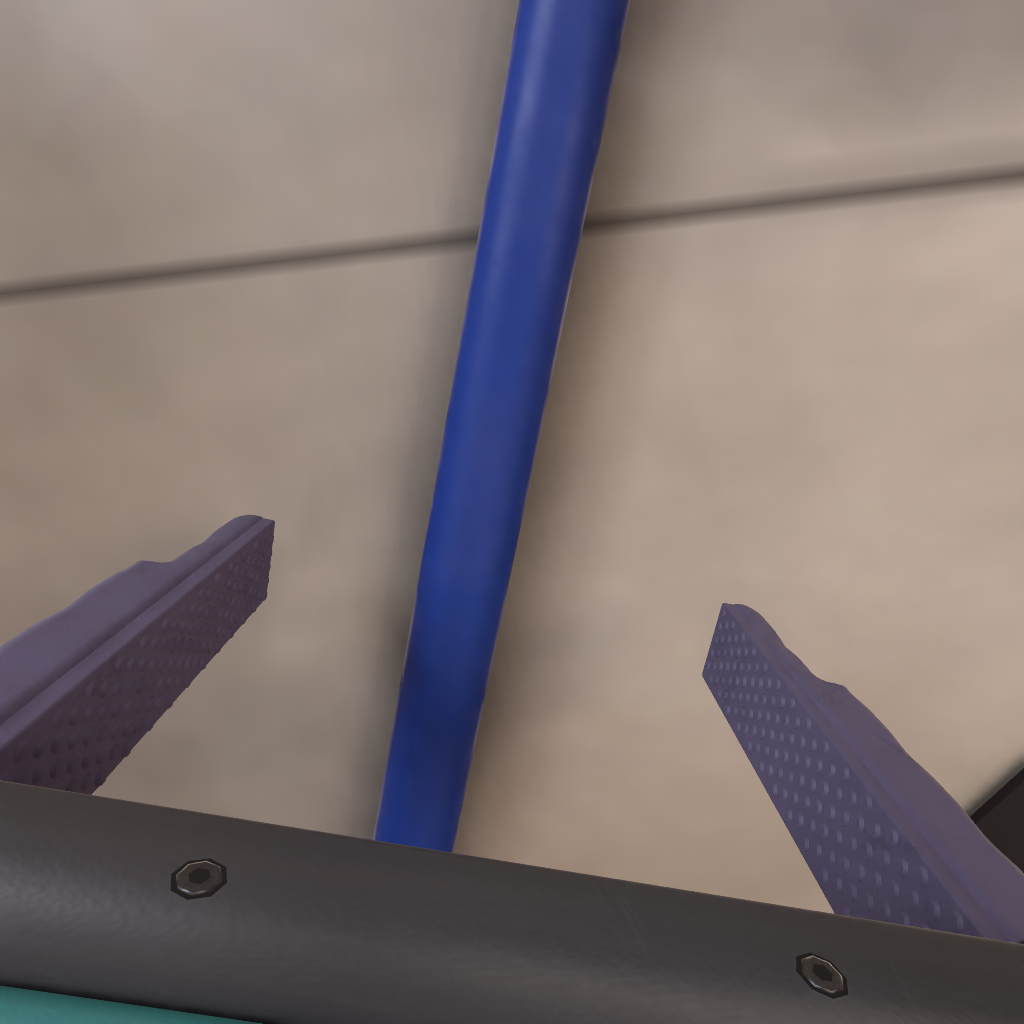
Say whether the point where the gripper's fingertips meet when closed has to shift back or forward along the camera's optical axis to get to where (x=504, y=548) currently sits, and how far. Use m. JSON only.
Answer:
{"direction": "forward", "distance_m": 0.021}

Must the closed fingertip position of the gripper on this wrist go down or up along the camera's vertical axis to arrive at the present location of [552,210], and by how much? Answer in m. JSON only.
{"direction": "up", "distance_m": 0.110}

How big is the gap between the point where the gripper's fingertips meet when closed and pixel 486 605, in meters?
0.025

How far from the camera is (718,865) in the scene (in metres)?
0.288

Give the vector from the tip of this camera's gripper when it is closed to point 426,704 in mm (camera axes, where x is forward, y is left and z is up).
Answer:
(31, 24, -39)

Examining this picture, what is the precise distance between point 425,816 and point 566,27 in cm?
24.5

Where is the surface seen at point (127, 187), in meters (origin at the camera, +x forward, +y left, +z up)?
(0.223, 0.120, 0.101)

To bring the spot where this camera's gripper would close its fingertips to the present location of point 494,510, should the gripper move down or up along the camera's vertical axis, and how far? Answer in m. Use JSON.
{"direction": "up", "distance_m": 0.026}

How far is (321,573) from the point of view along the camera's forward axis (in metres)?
0.255

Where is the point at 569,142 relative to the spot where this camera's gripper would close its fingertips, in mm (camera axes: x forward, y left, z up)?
(-11, -21, 127)

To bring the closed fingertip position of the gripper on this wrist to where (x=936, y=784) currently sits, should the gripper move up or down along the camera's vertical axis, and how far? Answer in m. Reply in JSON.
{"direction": "down", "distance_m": 0.024}

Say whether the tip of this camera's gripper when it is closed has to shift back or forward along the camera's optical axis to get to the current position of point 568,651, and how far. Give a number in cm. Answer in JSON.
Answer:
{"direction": "forward", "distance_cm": 5.7}

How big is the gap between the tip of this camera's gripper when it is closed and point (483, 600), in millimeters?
24

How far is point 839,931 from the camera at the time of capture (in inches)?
2.90

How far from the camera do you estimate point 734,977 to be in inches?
2.57

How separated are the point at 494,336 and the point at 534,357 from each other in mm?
13

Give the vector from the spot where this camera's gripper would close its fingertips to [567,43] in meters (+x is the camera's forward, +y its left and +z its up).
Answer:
(-0.017, -0.020, 0.149)

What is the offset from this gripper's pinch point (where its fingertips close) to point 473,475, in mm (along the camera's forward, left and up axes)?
(12, 7, 37)

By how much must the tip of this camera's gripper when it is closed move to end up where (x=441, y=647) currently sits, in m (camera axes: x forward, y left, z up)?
(0.026, 0.018, -0.019)
